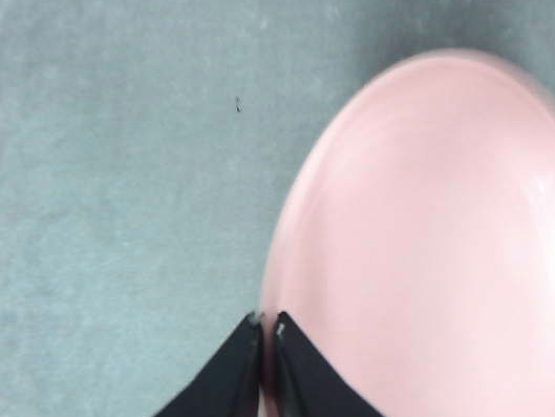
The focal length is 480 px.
The point at (340, 348) sits 14.5cm from the camera.
The depth of the point at (412, 242) is 16.9cm.
From where the picture was taken, the point at (515, 209) is about 20.2cm away.
In this photo, of the point at (0, 42) and the point at (355, 125), the more distant one is the point at (0, 42).
Relative to the camera, the point at (246, 378) sits at a depth of 9.0cm.
From the viewpoint of this photo, the point at (274, 386) is 11.4cm away.
